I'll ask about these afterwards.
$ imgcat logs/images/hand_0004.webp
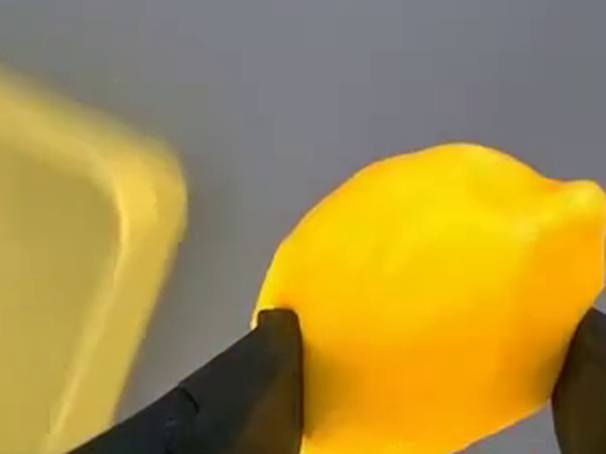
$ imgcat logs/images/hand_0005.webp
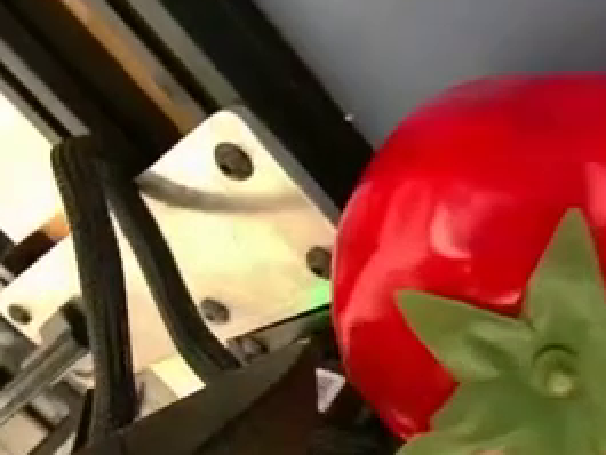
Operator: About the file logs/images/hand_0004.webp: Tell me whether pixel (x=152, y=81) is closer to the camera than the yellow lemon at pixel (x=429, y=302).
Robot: no
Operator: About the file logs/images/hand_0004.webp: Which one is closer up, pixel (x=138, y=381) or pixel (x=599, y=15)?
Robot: pixel (x=599, y=15)
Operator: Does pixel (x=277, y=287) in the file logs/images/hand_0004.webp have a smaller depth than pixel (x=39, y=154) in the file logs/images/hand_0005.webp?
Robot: yes
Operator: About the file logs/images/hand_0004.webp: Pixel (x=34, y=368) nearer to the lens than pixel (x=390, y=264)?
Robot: no
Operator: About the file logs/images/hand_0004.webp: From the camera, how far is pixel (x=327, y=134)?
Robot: 21.6 cm
